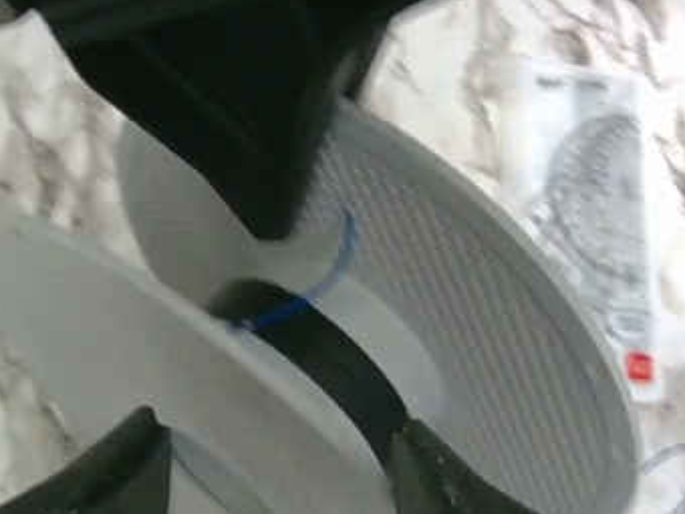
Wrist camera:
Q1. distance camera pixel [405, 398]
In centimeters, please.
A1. Maybe 21.1 centimetres.

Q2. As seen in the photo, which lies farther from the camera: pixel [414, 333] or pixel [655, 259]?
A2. Pixel [655, 259] sits farther back.

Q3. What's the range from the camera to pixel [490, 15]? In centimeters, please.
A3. Close to 43.2 centimetres.

